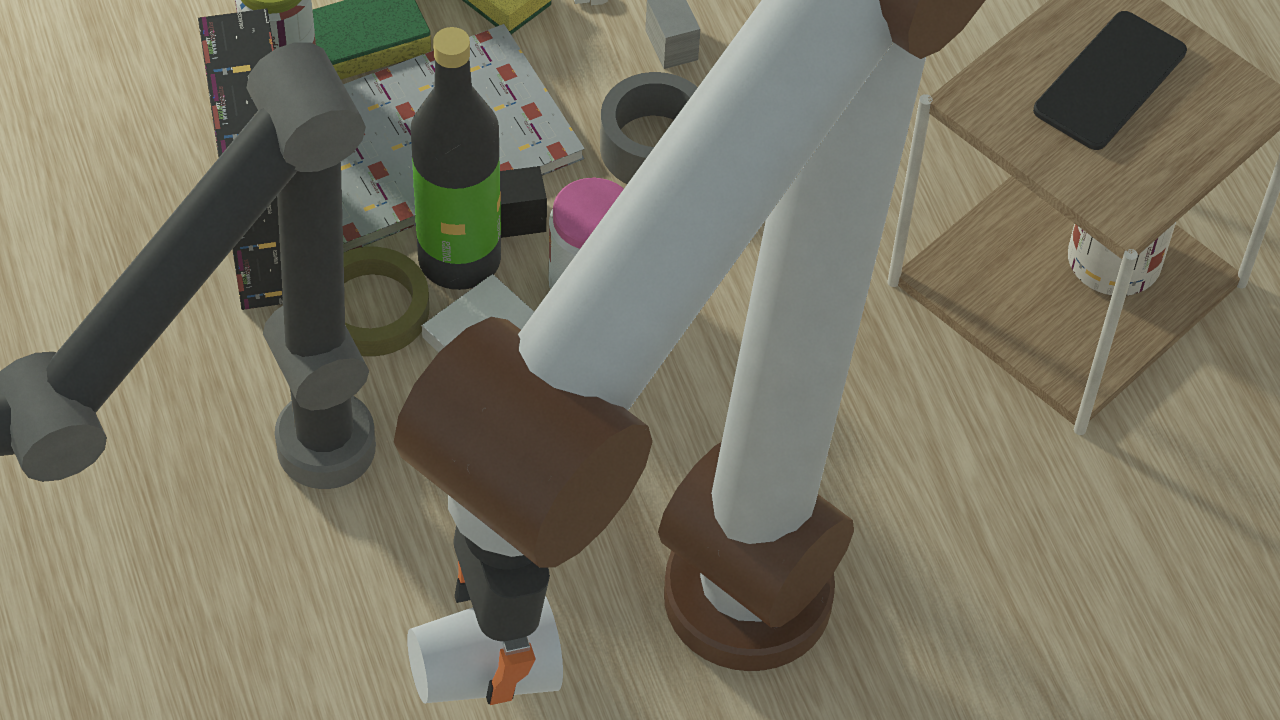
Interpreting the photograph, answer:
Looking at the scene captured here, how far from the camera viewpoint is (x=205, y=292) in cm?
259.3

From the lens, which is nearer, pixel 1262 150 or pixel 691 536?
pixel 691 536

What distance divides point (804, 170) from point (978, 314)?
0.670m

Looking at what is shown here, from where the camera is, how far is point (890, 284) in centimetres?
261.8

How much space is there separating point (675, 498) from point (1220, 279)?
0.615 m

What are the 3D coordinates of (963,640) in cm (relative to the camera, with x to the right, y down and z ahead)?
(27.2, 23.6, 241.6)

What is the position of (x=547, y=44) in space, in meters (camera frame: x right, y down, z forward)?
(-0.089, -0.304, 2.768)

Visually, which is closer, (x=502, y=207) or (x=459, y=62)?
(x=459, y=62)

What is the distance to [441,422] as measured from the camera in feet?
5.720

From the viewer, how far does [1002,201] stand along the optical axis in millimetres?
2661

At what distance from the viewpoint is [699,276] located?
176.6 cm

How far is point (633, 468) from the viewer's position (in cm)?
178.4

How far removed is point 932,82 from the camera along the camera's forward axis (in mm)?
2756

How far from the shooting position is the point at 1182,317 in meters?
2.593

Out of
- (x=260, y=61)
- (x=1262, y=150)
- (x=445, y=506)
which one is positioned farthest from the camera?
(x=1262, y=150)

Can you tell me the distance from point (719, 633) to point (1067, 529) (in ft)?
1.087

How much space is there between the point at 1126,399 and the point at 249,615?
0.795m
